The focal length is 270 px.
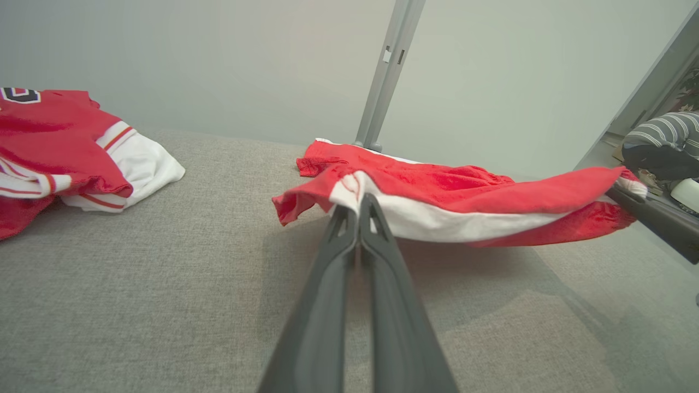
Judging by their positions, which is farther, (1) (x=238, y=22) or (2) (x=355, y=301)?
(1) (x=238, y=22)

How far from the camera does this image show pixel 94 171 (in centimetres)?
18.5

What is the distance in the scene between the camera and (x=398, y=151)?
2.647ft

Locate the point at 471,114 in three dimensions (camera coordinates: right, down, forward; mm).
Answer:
(363, -221, 790)

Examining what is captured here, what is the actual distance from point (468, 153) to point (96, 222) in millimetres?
912

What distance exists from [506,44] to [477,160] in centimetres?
35.7

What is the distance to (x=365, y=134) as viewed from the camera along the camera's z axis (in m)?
0.742

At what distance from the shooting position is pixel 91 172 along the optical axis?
183mm

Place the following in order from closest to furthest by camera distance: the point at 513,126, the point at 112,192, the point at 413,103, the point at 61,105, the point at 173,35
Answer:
the point at 112,192 → the point at 61,105 → the point at 173,35 → the point at 413,103 → the point at 513,126

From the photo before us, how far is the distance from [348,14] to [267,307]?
1.925 feet

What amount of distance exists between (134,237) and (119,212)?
0.030 meters

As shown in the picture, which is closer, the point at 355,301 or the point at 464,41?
the point at 355,301

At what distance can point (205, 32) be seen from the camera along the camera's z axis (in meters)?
0.508

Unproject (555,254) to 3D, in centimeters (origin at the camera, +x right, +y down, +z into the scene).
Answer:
(24.5, 7.8, 31.0)

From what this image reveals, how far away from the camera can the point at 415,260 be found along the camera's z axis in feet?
0.790

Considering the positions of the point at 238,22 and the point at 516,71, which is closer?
the point at 238,22

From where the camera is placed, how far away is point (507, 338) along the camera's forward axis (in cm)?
20.1

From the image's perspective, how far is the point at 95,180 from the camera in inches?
7.22

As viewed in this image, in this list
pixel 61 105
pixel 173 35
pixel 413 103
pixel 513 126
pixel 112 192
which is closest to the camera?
pixel 112 192

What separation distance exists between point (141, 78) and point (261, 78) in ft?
0.776

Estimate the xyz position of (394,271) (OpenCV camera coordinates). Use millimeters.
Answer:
(12, 22, 71)

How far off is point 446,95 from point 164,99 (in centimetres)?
69.0

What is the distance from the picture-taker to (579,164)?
1.046 meters
